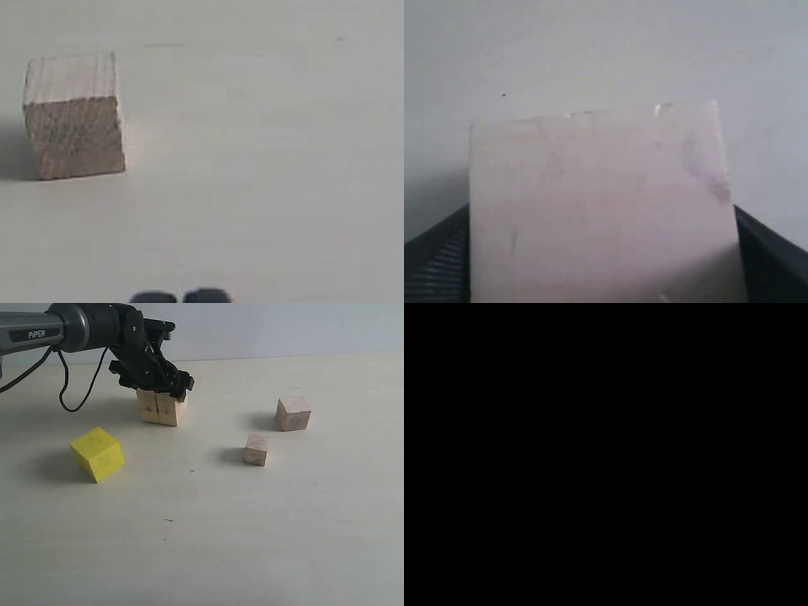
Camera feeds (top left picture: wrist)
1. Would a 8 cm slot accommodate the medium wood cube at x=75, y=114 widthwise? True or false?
true
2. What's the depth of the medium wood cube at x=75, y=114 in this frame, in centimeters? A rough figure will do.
Its depth is about 43 cm.
